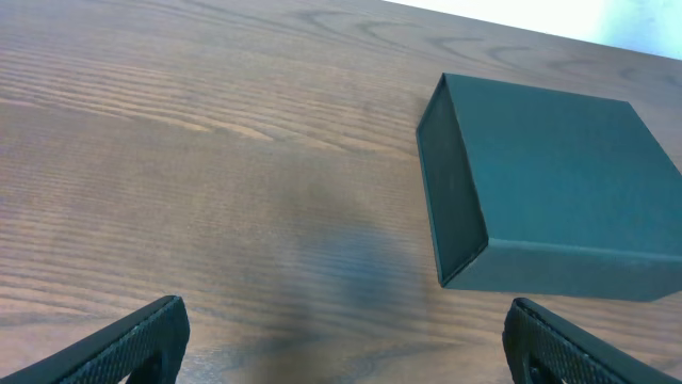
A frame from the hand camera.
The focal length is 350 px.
- Can you tell how far the surface at (294,35) is from the camera? In centimeters, please. Round it. Tell me briefly.
- Close to 47 cm.
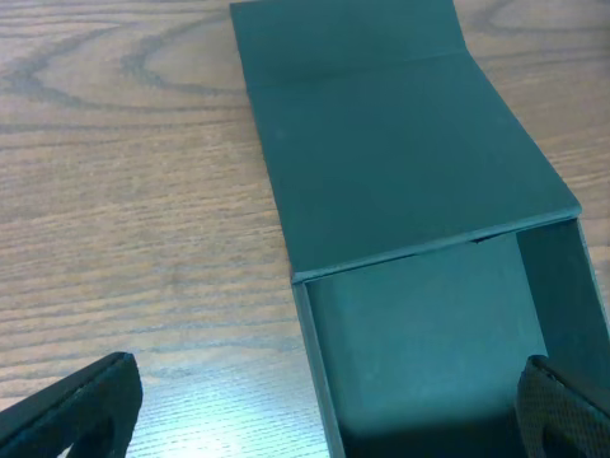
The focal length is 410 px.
- Can you tell how far the surface at (365,312) is from the camera? In centimeters, please. Round it. Tell me briefly.
- Close to 33 cm.
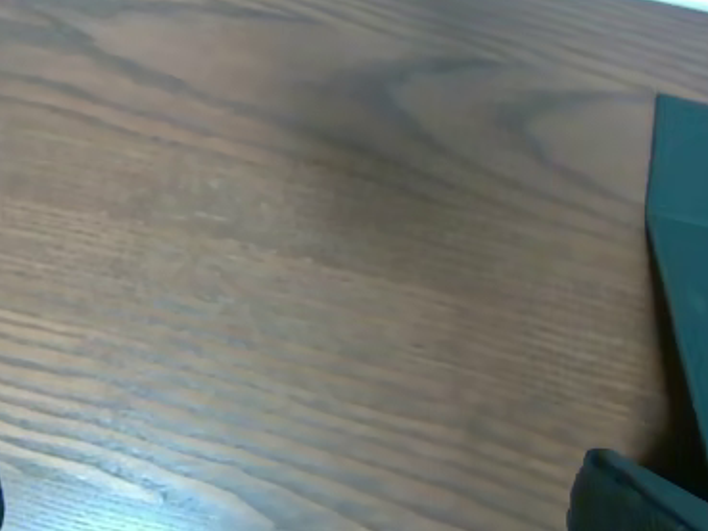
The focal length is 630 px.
- Can you tell how far the surface at (503,190) is from the camera? In centimeters, please. Round it. Tell me briefly.
- Close to 38 cm.
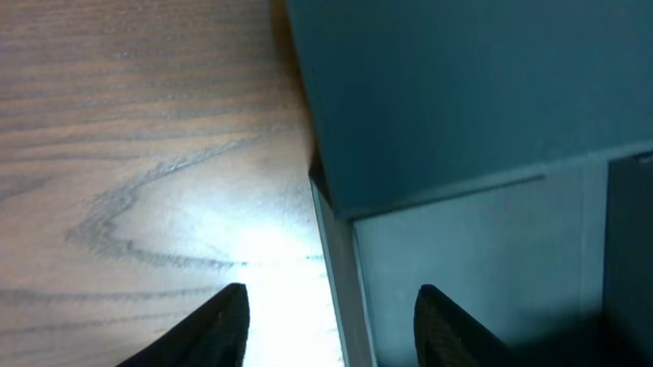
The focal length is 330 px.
- Can you tell how far the surface at (320,258) is from the camera? In centimeters, please. Round it. Tell me briefly.
- Close to 20 cm.
